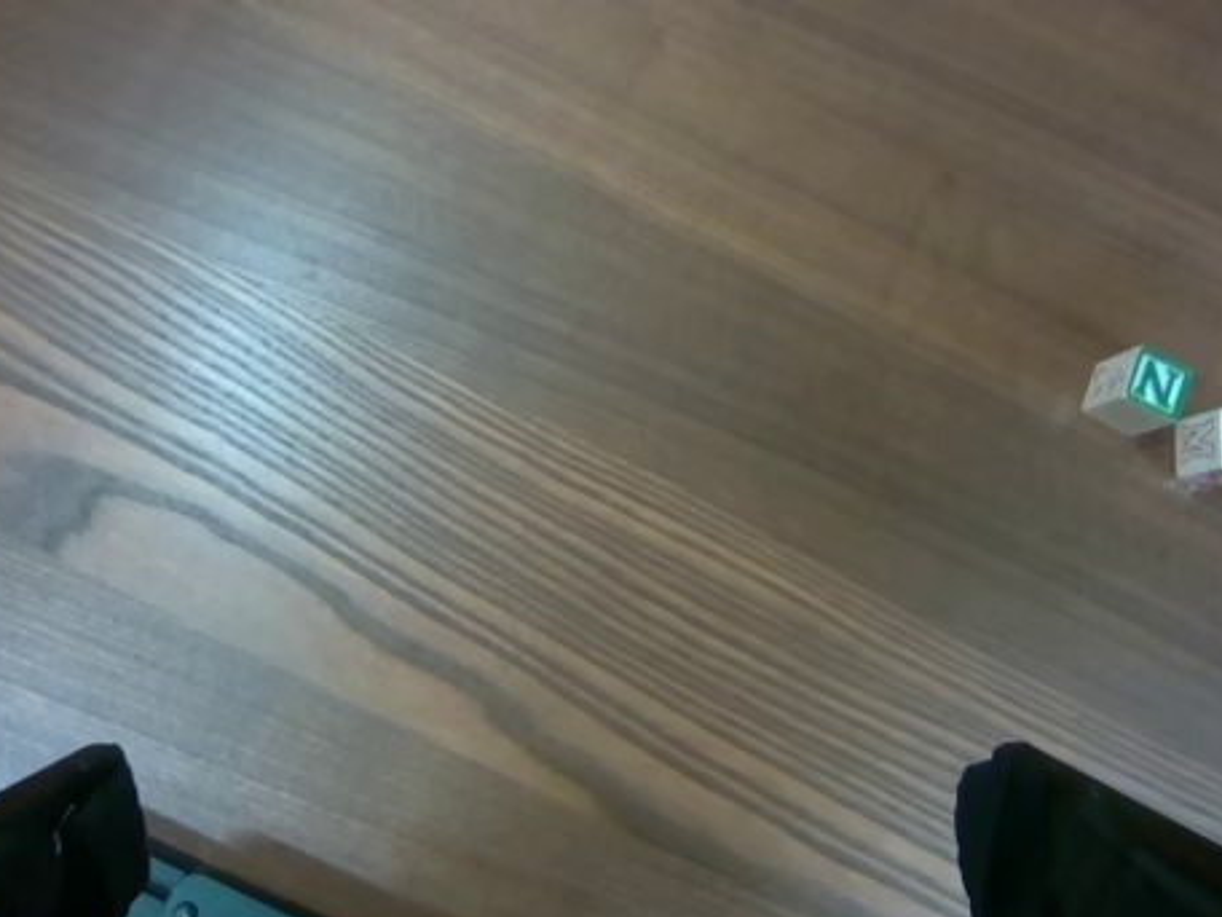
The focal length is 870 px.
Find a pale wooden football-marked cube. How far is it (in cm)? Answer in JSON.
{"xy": [1137, 390], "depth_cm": 40.9}
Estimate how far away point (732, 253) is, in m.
0.435
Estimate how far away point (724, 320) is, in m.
0.428
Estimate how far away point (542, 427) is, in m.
0.410
